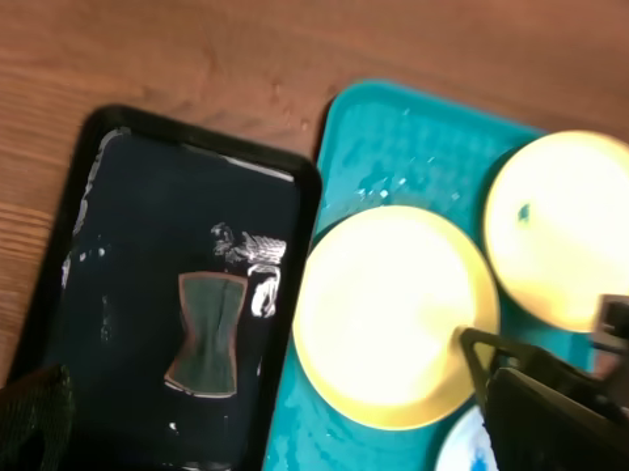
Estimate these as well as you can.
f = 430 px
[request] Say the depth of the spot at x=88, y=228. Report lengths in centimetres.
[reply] 32.0 cm.
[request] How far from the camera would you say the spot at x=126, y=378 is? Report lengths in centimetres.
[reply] 31.9 cm, roughly.
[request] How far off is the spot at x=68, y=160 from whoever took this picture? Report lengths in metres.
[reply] Roughly 0.325 m from the viewpoint.
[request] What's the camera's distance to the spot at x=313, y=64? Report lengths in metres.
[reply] Roughly 0.390 m.
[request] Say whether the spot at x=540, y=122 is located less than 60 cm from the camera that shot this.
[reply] yes
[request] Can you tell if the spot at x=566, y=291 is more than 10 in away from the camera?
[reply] yes
